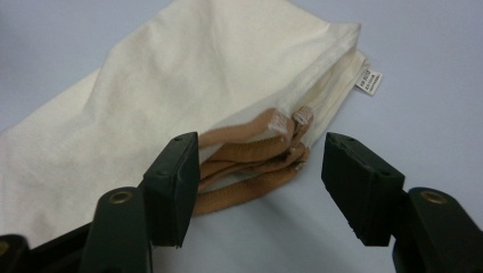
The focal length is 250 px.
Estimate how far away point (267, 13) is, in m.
0.191
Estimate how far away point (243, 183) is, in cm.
14.1
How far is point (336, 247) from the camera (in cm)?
13.2
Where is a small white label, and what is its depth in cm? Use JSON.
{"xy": [368, 81], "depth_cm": 17.0}
